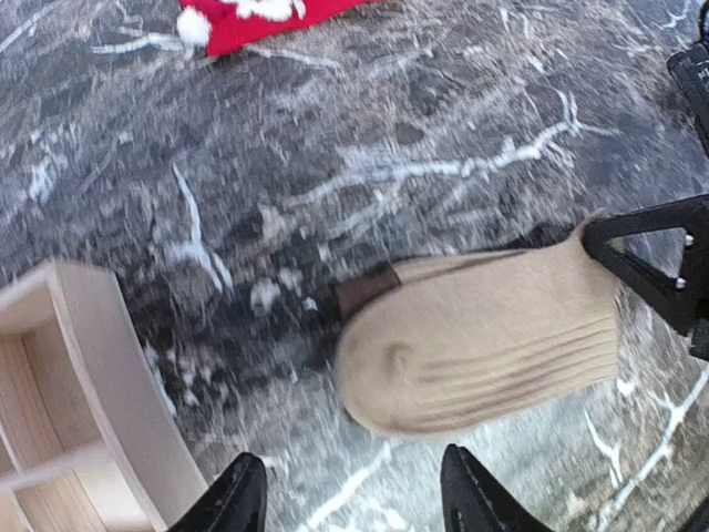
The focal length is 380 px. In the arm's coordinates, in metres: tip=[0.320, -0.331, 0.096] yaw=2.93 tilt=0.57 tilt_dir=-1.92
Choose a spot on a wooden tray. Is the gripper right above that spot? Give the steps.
Wooden tray: at (96, 460)
Going straight down, the gripper lands at: (336, 402)
Error right in the image: about -0.096 m
Error up in the image: about -0.018 m
Image right, in the arm's axes = (cos(yaw), sin(yaw)) = (cos(2.93), sin(2.93)) = (-0.978, 0.210)
Image up, in the arm's axes = (-sin(yaw), cos(yaw)) = (-0.210, -0.978)
Move = error right * image right + error up * image up = -0.096 * (-0.978, 0.210) + (-0.018) * (-0.210, -0.978) = (0.098, -0.003) m
Target = tip + move = (0.320, -0.331) + (0.098, -0.003) = (0.418, -0.334) m
Distance to move = sqrt(0.098^2 + (-0.003)^2) = 0.098 m
Lined up (within 0.02 m)? 0.098 >= 0.02, so no
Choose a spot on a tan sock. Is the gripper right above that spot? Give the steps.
Tan sock: at (466, 346)
Going straight down, the gripper lands at: (336, 402)
Error right in the image: about 0.062 m
Error up in the image: about 0.025 m
Image right, in the arm's axes = (cos(yaw), sin(yaw)) = (cos(2.93), sin(2.93)) = (-0.978, 0.210)
Image up, in the arm's axes = (-sin(yaw), cos(yaw)) = (-0.210, -0.978)
Move = error right * image right + error up * image up = 0.062 * (-0.978, 0.210) + 0.025 * (-0.210, -0.978) = (-0.066, -0.011) m
Target = tip + move = (0.320, -0.331) + (-0.066, -0.011) = (0.254, -0.342) m
Distance to move = sqrt((-0.066)^2 + (-0.011)^2) = 0.067 m
Lined up (within 0.02 m)? 0.067 >= 0.02, so no
